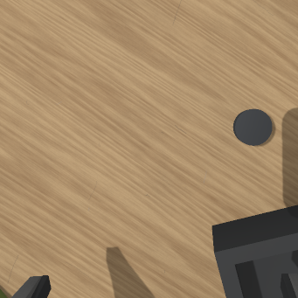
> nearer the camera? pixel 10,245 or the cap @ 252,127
cap @ 252,127
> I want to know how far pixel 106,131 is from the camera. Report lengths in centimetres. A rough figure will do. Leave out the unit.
18
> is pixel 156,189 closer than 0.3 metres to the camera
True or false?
True.
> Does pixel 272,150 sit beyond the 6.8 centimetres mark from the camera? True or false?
True.
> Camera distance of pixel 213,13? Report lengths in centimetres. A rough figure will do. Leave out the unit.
17
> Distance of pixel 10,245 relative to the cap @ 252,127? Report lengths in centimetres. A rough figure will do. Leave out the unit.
13
